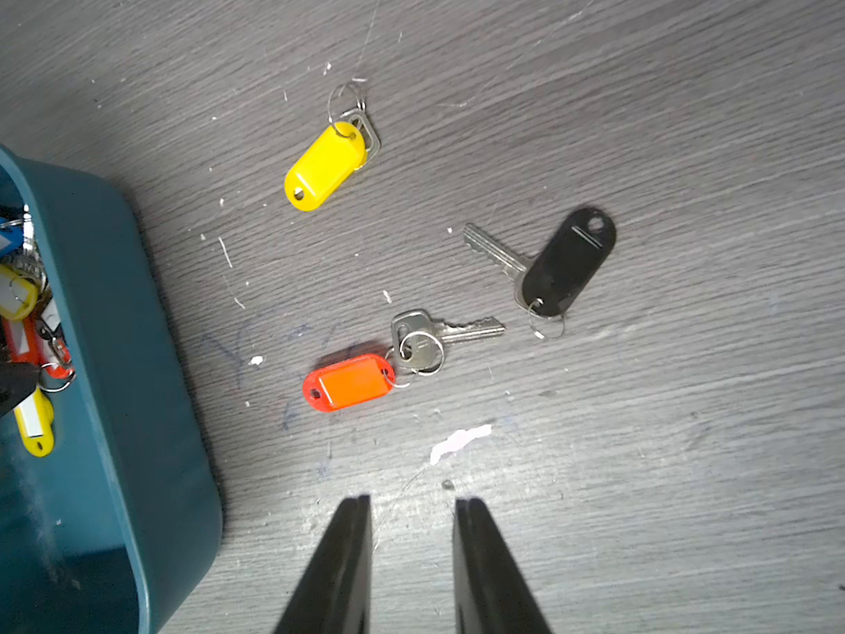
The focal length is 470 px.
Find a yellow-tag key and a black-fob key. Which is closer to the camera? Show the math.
Yellow-tag key: pixel (344, 146), depth ~ 22.3 cm
Black-fob key: pixel (567, 262), depth ~ 20.2 cm
Depths: 20.2 < 22.3
Closer: black-fob key
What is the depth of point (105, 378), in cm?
20.6
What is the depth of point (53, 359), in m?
0.277
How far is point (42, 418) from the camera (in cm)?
28.5
